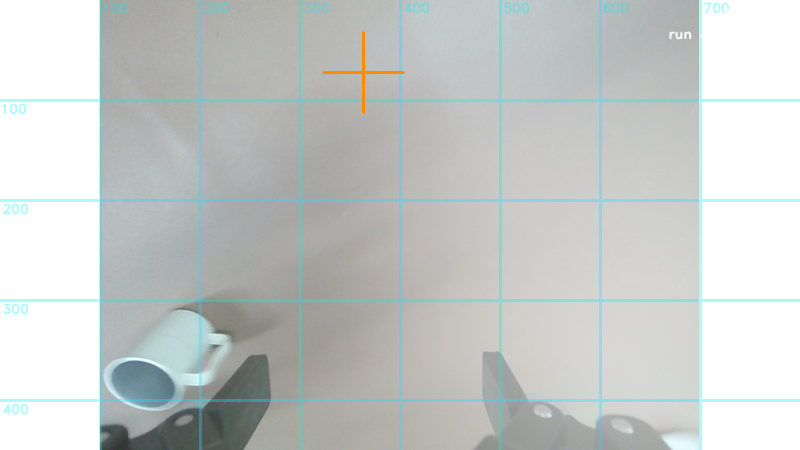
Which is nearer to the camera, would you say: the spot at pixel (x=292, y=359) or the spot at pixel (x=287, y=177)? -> Looking at the spot at pixel (x=292, y=359) and the spot at pixel (x=287, y=177), the camera sits closer to the spot at pixel (x=287, y=177).
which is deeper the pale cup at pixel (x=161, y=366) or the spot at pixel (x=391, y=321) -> Measured from the camera, the farther of the pale cup at pixel (x=161, y=366) and the spot at pixel (x=391, y=321) is the spot at pixel (x=391, y=321).
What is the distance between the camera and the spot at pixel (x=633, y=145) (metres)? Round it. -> From the viewpoint of this photo, the spot at pixel (x=633, y=145) is 0.40 meters away.
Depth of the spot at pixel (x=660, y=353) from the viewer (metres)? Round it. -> The spot at pixel (x=660, y=353) lies at roughly 0.52 meters from the camera.
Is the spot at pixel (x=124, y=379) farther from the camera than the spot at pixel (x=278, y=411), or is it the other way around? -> Out of the spot at pixel (x=124, y=379) and the spot at pixel (x=278, y=411), the one further from the camera is the spot at pixel (x=278, y=411).
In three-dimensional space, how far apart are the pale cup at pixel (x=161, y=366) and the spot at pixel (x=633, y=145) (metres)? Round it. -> The Euclidean distance from the pale cup at pixel (x=161, y=366) to the spot at pixel (x=633, y=145) measures 0.59 meters.
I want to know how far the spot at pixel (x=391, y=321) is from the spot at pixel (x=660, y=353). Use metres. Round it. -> Taking depth into account, the spot at pixel (x=391, y=321) and the spot at pixel (x=660, y=353) are 0.39 meters apart.
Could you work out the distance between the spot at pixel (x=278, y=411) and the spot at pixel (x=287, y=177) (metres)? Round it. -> Going straight from the spot at pixel (x=278, y=411) to the spot at pixel (x=287, y=177) covers 0.39 meters.
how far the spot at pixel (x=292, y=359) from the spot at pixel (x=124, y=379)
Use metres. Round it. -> As the crow flies, the spot at pixel (x=292, y=359) to the spot at pixel (x=124, y=379) is 0.20 meters.
